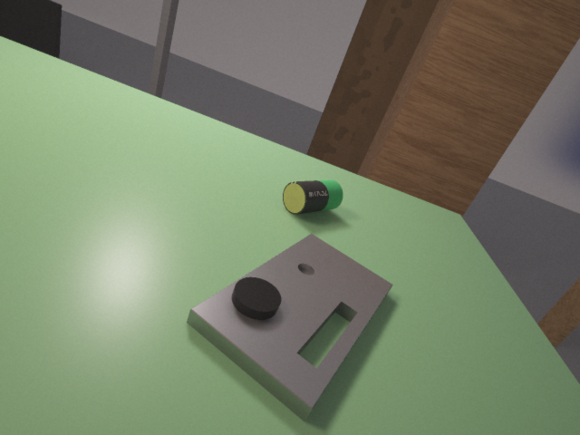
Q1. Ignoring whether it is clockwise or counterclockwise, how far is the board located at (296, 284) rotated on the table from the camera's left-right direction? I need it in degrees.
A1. 58 deg

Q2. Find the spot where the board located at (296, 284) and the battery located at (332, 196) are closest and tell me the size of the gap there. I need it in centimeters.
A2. 4 cm

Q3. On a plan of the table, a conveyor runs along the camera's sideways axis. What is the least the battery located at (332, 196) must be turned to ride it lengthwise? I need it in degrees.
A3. 43 deg

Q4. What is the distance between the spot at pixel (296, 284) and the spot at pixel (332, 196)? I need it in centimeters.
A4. 15 cm

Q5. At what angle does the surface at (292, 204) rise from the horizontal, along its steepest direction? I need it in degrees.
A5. 90 deg

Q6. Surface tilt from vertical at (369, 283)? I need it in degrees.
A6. 90 deg

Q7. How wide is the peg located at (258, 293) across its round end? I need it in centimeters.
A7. 3 cm

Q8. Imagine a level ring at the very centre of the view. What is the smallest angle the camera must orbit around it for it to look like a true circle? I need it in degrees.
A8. 64 deg

